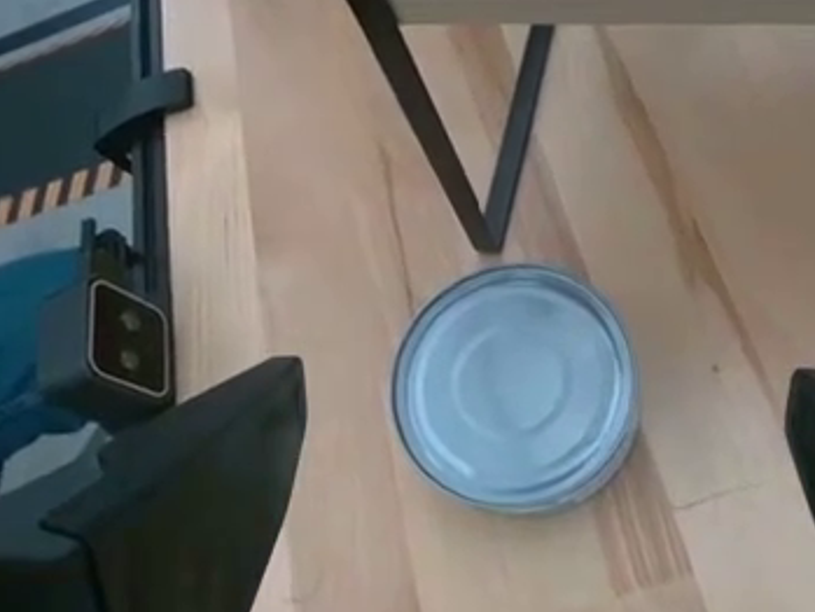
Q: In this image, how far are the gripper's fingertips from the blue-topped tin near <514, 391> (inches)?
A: approx. 6 inches
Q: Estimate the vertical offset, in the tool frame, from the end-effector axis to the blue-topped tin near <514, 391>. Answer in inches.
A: down: 3 inches
